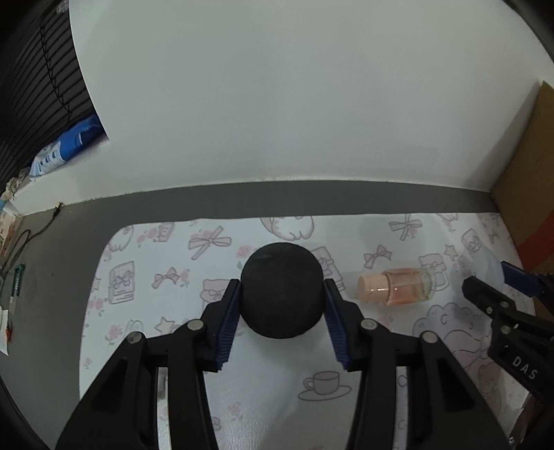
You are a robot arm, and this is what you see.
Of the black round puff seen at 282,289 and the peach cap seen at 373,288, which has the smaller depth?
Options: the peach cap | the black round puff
the black round puff
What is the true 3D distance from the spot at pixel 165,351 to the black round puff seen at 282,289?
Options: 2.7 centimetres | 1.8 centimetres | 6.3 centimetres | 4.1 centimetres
6.3 centimetres
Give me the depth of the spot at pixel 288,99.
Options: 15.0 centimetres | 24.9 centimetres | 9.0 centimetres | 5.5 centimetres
15.0 centimetres
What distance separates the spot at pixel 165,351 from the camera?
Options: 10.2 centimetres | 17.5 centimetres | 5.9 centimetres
5.9 centimetres
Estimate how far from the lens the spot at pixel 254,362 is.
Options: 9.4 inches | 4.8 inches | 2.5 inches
4.8 inches
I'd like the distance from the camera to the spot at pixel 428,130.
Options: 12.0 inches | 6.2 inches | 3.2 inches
6.2 inches
